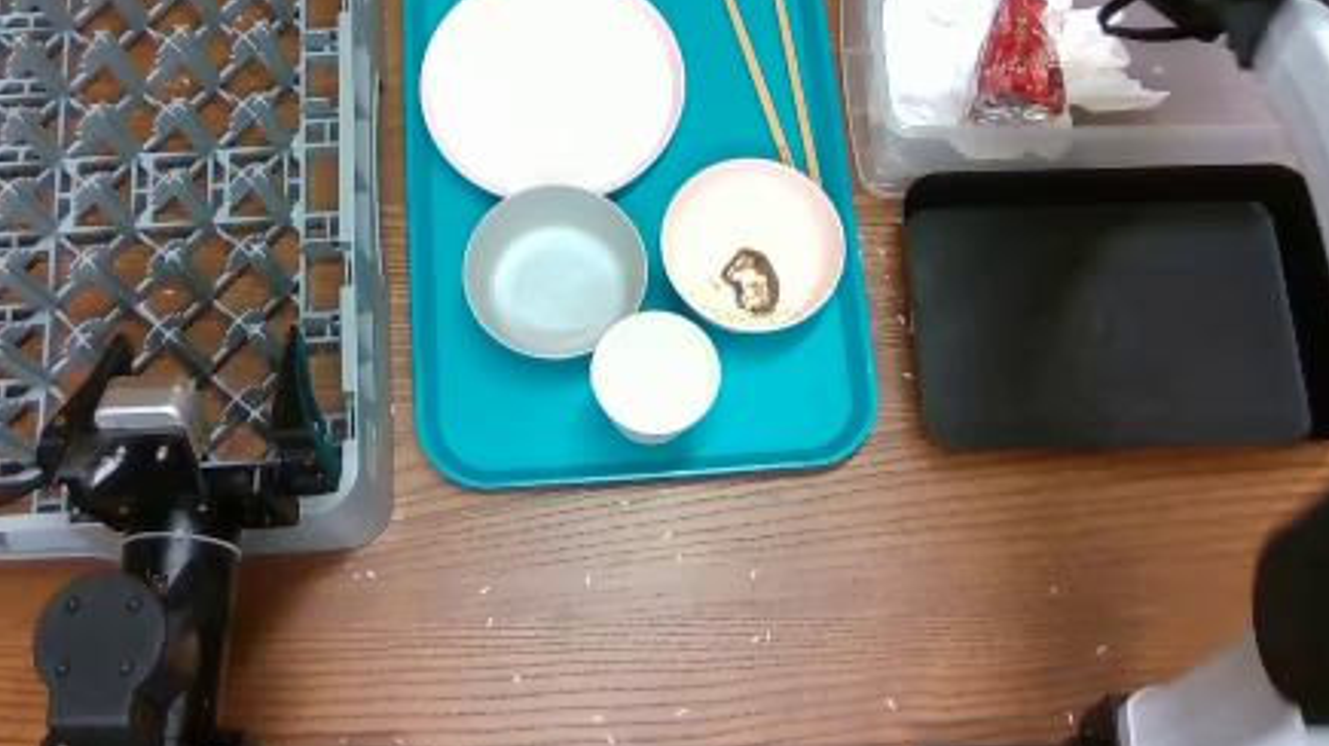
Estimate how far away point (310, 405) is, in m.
0.752
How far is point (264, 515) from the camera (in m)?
0.722
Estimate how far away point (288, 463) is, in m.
0.712
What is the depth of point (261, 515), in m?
0.722
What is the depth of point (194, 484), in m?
0.691
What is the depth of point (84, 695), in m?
0.582
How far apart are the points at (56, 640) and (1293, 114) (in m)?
0.542
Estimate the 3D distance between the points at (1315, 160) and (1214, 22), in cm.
21.8
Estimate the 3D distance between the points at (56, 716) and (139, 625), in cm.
4.7
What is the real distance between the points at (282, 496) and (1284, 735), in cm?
46.9
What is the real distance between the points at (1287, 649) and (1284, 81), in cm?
20.9
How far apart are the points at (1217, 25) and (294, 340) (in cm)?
50.6
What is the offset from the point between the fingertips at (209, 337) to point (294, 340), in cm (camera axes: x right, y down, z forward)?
5.0, 0.0, -1.8
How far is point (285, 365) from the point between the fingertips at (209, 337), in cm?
5.9
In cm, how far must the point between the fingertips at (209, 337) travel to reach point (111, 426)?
7.2
